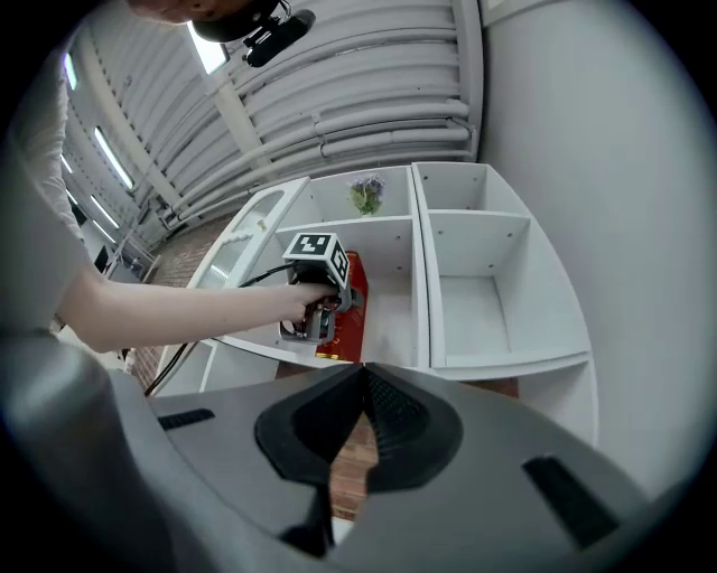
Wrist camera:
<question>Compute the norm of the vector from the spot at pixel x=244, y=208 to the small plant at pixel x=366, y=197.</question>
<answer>Roughly 52.1 cm.</answer>
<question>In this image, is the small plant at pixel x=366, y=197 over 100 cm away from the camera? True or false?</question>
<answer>False.</answer>
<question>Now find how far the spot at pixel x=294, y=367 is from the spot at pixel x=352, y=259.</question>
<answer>Around 41.8 cm.</answer>
